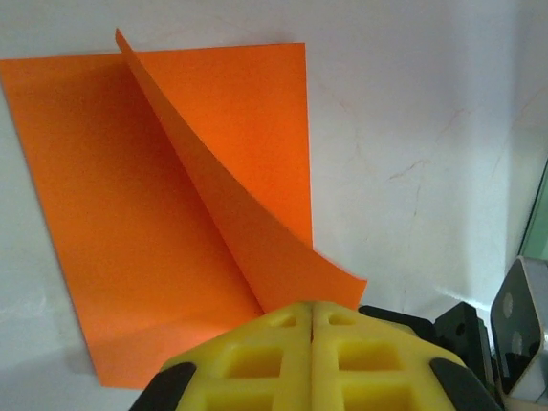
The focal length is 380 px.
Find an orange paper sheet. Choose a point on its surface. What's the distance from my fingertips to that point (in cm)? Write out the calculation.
Where the fingertips would meet: at (312, 320), depth ≈ 9.4 cm
Orange paper sheet: at (166, 157), depth ≈ 12.2 cm
Forward = object depth - fingertip depth = 12.2 - 9.4 = 2.8 cm
Right of the fingertips ≈ -4.7 cm
Down from the fingertips ≈ -4.3 cm
Straight-line distance = √(forward² + right² + down²) = √(2.8² + (-4.7)² + (-4.3)²) = 7.0 cm
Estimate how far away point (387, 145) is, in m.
0.21
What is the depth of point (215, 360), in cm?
6.5
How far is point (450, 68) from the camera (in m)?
0.24
